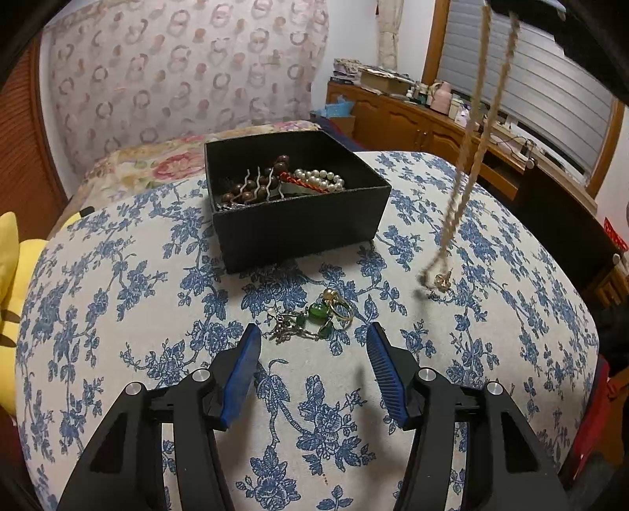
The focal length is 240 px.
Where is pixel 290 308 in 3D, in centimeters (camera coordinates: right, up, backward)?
(-1.6, -2.7, -15.8)

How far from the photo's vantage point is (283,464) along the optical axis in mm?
94

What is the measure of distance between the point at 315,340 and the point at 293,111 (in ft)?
7.25

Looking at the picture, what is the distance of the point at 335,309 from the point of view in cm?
16.0

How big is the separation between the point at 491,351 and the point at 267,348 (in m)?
0.17

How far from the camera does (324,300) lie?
6.22 inches

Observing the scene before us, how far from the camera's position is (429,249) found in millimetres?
212

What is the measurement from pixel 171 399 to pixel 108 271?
0.549 feet

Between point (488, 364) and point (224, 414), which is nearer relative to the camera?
point (224, 414)

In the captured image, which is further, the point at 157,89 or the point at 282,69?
the point at 282,69

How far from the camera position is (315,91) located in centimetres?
177.8

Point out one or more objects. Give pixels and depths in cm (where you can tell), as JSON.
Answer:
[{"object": "blue-flowered cloth", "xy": [118, 275], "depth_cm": 15.5}, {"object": "black open box", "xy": [299, 224], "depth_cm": 15.9}, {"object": "pearl bracelet", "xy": [320, 179]}, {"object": "wooden cabinet", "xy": [413, 122], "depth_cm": 124.8}, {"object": "gold ring", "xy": [331, 296]}]

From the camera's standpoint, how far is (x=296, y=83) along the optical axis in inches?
63.80

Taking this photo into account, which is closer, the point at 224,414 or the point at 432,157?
the point at 224,414

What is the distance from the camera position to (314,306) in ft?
0.49

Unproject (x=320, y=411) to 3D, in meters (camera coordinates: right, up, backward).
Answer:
(0.004, -0.079, -0.117)

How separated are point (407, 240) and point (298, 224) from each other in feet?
0.37

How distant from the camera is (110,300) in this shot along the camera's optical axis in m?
0.14
